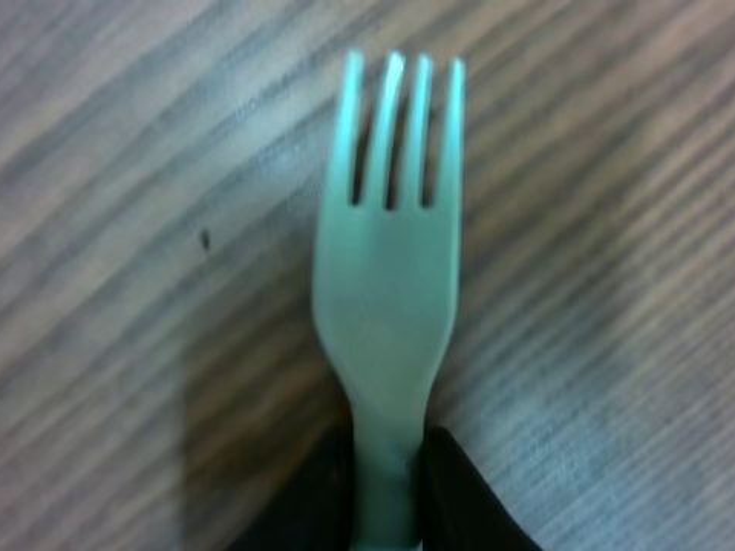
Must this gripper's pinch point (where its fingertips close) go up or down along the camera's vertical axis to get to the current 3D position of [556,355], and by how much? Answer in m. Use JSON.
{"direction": "up", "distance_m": 0.019}

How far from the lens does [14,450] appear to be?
98 millimetres

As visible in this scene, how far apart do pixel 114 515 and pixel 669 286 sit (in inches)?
4.70

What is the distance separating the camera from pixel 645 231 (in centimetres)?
9.4

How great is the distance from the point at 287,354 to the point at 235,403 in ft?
0.05

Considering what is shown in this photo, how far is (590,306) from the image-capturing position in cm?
9.6

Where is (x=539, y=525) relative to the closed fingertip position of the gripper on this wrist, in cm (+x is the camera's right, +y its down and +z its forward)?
(3.4, 1.8, 0.7)

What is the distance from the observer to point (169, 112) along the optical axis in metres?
0.09

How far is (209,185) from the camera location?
0.09 m

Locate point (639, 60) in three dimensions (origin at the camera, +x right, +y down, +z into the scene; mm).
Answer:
(50, -40, 90)

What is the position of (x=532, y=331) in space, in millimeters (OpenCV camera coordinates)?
(32, 11, 96)

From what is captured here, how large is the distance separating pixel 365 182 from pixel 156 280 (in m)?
0.04

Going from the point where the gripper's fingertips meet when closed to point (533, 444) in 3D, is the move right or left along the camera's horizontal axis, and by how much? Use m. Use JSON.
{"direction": "right", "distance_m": 0.032}

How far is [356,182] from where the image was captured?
0.296 ft

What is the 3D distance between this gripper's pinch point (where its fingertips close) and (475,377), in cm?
2.4

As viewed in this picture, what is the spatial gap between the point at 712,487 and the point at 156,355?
11.6 cm

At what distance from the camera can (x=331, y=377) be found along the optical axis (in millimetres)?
97

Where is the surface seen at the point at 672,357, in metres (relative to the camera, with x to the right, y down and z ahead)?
(0.061, 0.016, 0.097)

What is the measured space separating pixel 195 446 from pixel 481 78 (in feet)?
0.29

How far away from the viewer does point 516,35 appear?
8.9 cm

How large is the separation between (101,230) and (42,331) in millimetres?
23

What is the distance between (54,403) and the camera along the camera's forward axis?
97 millimetres
